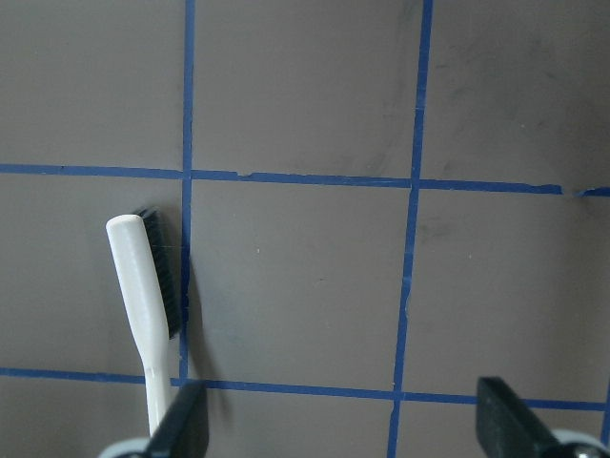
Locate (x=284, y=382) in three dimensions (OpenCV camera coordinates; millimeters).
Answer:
(-30, 178, 503)

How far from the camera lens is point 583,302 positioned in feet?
1.565

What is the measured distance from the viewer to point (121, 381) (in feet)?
1.678

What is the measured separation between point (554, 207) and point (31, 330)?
1.966 ft

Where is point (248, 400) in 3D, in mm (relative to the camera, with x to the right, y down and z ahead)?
(-72, 201, 508)

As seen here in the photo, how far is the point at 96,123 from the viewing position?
472 mm

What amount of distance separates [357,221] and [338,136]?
0.093 m

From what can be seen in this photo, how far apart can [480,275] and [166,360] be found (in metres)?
0.345

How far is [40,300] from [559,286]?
580 millimetres

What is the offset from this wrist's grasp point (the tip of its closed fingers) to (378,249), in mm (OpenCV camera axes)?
(63, -34, 319)

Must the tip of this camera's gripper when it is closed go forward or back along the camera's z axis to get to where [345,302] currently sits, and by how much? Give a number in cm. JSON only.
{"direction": "forward", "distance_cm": 32.9}

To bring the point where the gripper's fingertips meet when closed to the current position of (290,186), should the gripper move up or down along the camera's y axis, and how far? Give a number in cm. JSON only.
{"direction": "up", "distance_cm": 10.2}

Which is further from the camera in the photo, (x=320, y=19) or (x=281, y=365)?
(x=281, y=365)

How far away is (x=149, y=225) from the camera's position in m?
0.470

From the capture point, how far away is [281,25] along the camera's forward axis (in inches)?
17.80

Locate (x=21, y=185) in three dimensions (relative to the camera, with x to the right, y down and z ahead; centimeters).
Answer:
(-31.9, -4.4, 48.4)

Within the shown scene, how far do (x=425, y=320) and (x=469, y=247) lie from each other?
0.093 metres

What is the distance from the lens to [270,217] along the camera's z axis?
47.9 cm

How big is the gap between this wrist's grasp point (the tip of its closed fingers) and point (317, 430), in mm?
391

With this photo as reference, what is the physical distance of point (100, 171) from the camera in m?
0.478

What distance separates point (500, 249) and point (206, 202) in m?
0.322

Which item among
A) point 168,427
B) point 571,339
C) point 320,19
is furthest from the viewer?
point 571,339

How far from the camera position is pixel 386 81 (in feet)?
1.496

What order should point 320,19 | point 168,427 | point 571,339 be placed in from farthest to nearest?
point 571,339 > point 320,19 > point 168,427

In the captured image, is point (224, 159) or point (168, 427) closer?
point (168, 427)

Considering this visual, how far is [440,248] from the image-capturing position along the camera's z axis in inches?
18.74
